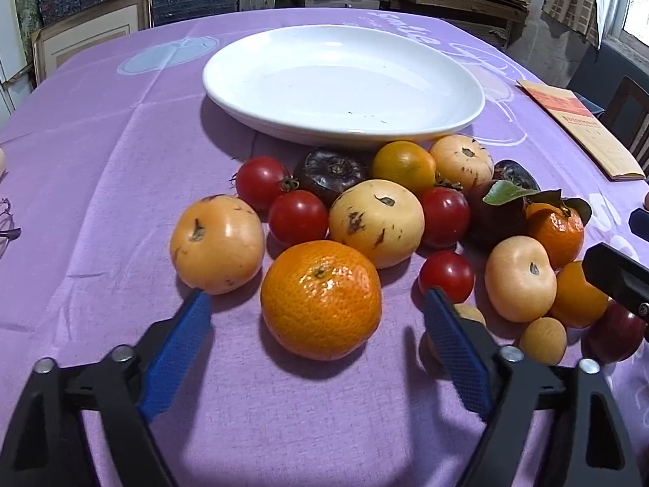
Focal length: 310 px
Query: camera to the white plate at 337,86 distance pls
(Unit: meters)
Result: 0.278 meters
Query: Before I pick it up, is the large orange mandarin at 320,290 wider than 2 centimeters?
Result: yes
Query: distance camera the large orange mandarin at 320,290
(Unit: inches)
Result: 4.0 inches
